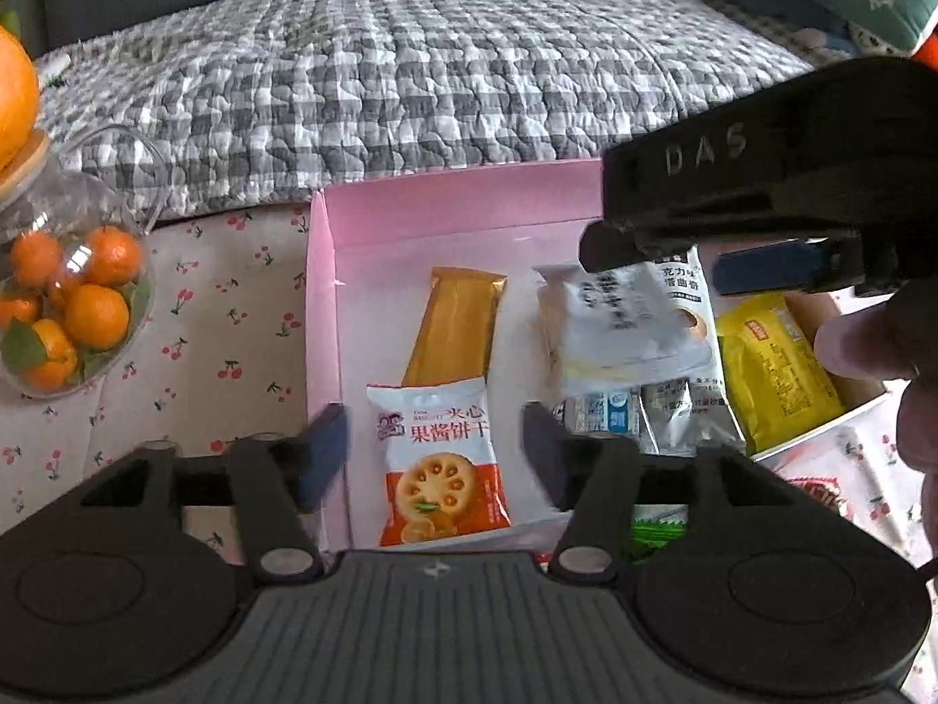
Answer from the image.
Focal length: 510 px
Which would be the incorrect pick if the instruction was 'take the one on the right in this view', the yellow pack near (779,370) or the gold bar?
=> the gold bar
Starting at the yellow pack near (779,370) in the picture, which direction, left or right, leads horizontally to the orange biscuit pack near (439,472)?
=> left
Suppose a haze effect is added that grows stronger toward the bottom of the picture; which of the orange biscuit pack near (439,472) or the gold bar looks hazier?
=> the orange biscuit pack
